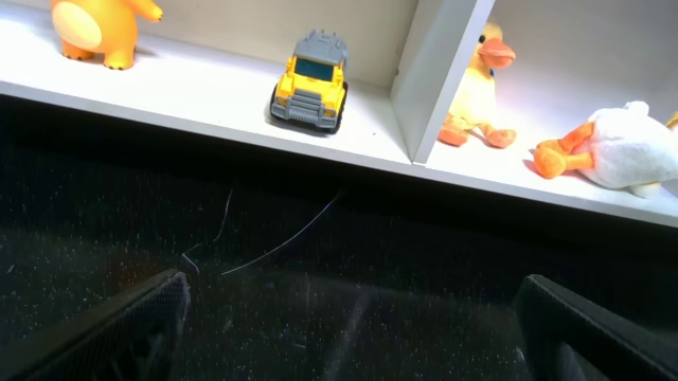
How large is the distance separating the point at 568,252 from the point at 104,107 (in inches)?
19.89

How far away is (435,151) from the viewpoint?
0.325 metres

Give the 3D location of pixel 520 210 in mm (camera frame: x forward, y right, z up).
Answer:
(458, 254, -25)

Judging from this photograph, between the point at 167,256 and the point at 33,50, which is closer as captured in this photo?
the point at 167,256

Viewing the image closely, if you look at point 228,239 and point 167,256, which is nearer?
point 167,256

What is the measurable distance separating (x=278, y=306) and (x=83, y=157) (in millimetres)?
265

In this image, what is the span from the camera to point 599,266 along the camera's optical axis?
400 millimetres

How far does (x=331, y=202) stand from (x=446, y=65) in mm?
185

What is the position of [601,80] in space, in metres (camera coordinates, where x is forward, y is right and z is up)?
(0.406, 0.322, 0.132)

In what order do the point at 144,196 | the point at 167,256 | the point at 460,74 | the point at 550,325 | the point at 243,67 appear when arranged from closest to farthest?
the point at 550,325 < the point at 460,74 < the point at 167,256 < the point at 144,196 < the point at 243,67

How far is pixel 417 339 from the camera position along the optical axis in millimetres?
268

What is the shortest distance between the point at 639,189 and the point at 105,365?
17.98 inches

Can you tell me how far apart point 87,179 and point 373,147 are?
0.902 feet

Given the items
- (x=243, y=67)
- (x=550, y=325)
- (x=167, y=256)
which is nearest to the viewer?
(x=550, y=325)

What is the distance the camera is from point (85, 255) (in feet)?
0.853

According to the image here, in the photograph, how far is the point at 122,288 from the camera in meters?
0.245

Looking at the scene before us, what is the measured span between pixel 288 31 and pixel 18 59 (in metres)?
0.266

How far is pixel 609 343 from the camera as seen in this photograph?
0.060 metres

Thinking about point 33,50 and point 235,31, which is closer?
point 33,50

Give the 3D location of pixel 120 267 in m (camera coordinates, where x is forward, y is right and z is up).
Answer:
(0.259, -0.161, -0.058)

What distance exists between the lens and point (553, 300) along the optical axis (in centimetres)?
7.5

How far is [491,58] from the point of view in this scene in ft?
1.131

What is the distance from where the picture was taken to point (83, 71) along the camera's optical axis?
30.5 cm
